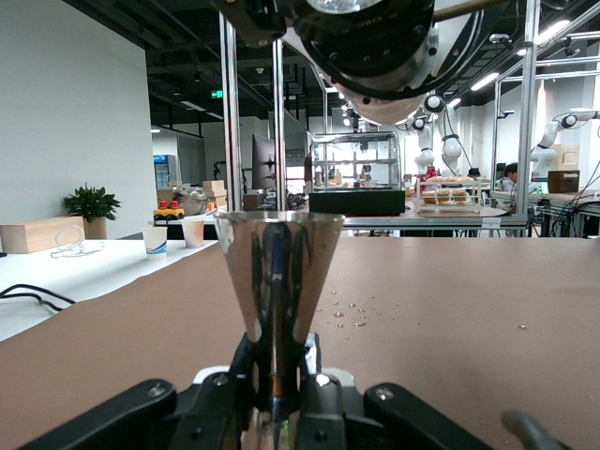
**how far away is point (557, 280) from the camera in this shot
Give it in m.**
0.680 metres

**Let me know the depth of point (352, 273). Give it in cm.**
77.2 centimetres

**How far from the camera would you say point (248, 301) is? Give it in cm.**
11.4 centimetres

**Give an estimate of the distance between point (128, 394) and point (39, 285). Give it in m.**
0.831 metres

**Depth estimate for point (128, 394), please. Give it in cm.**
11.0 centimetres

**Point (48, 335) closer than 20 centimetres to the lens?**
No

